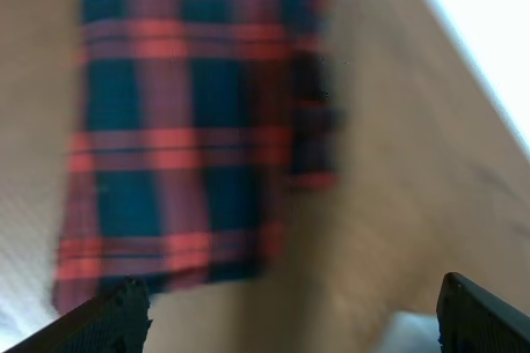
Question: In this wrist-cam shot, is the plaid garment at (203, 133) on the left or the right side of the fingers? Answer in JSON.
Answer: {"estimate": "left"}

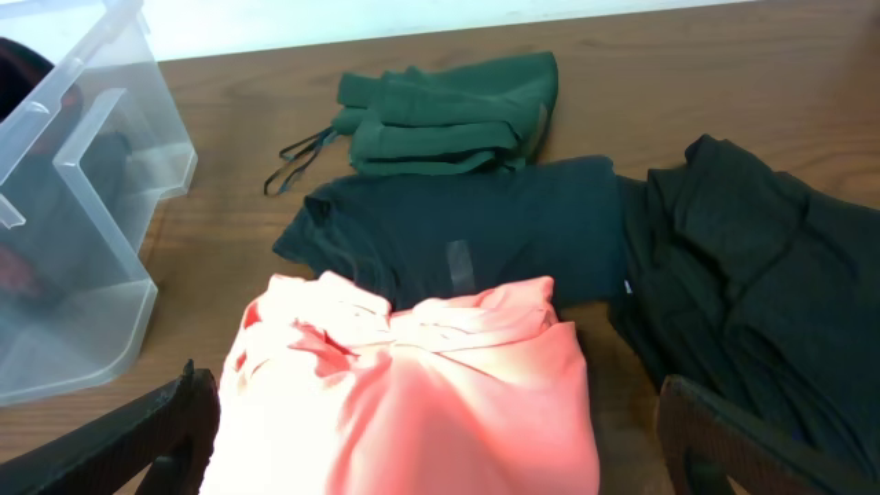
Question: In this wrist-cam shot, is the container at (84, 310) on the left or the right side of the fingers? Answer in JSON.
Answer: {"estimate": "left"}

